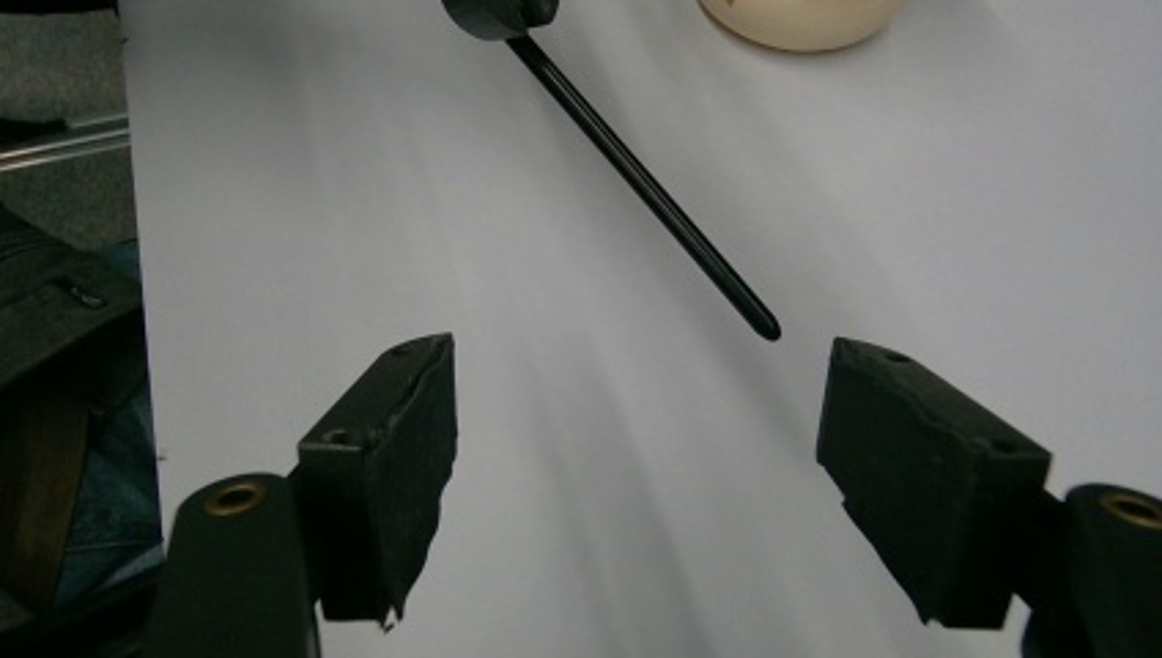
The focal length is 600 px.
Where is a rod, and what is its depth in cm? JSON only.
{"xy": [749, 305], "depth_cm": 13.4}
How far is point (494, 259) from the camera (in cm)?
22.0
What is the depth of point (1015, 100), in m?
0.258
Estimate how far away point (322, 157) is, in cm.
23.9
